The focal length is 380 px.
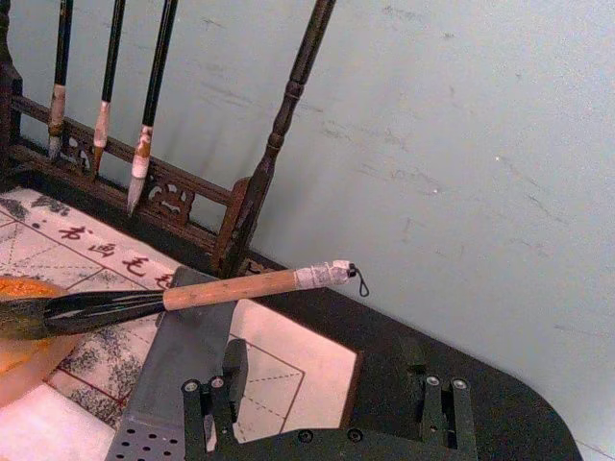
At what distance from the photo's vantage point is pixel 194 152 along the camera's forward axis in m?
0.44

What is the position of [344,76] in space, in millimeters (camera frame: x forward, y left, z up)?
(368, -38, 151)

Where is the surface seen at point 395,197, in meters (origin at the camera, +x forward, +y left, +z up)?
(0.397, -0.094, 0.035)

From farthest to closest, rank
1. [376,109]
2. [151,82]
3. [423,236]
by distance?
[423,236] > [376,109] > [151,82]

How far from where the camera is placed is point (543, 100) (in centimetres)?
33.0

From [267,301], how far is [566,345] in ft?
1.06

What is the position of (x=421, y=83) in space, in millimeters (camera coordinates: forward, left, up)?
(352, -108, 138)

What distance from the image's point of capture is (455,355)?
42.2 centimetres

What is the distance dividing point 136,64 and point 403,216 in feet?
1.12

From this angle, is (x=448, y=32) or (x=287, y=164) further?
(x=287, y=164)

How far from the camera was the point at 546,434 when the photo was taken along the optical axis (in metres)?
0.36

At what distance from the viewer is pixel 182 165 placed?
45.5 cm

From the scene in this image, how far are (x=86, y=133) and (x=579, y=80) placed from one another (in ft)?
1.39

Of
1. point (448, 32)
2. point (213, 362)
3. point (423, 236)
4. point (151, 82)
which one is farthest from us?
point (423, 236)

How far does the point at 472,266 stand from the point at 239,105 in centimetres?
30.3

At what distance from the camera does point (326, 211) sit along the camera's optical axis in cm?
42.3

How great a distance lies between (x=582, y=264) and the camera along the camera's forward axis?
370 mm

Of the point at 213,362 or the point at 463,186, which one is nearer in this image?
the point at 213,362

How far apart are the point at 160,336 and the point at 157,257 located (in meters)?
0.17

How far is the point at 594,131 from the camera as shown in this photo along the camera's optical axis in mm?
328

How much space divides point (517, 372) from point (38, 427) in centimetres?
45.1

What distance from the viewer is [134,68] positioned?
0.43m
